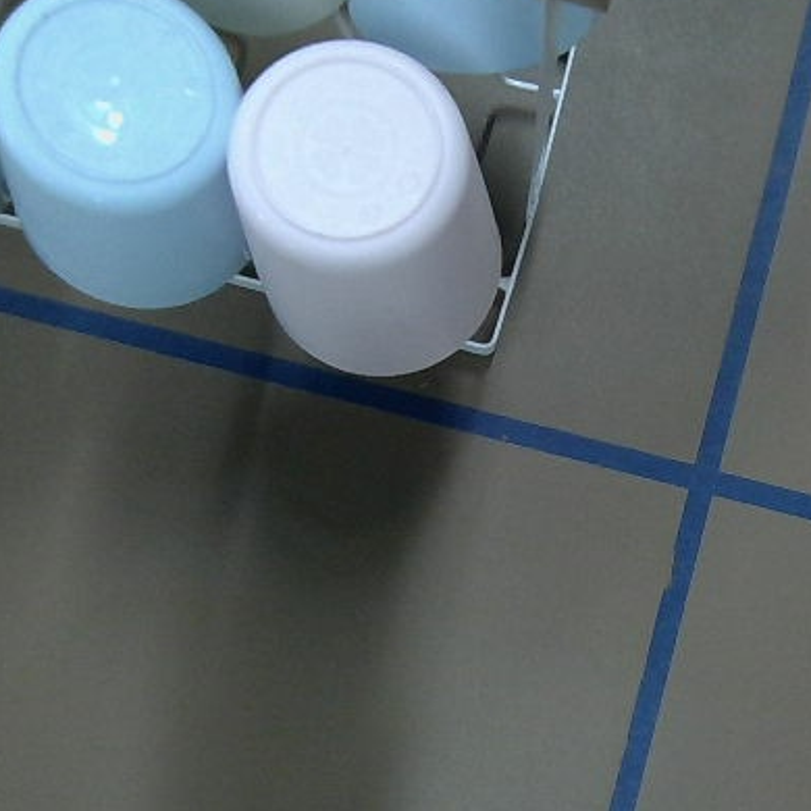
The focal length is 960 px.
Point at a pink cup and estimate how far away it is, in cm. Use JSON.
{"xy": [367, 200], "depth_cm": 22.6}
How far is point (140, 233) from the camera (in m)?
0.241
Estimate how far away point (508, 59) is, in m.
0.270
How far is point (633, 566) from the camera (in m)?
0.383
